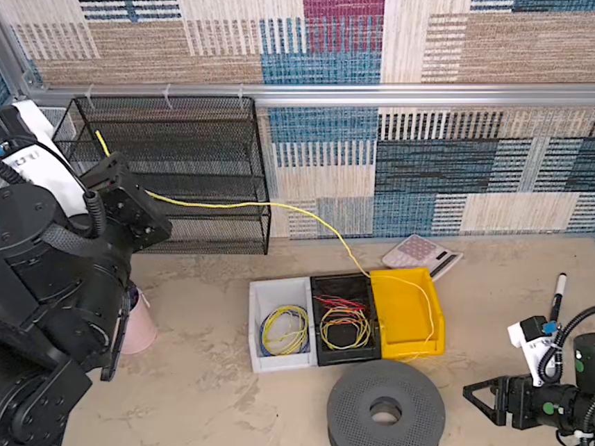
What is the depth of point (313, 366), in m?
0.986
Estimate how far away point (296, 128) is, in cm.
105.9
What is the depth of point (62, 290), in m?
0.334
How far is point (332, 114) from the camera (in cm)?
103.4
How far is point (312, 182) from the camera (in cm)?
115.7
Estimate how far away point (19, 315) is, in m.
0.320
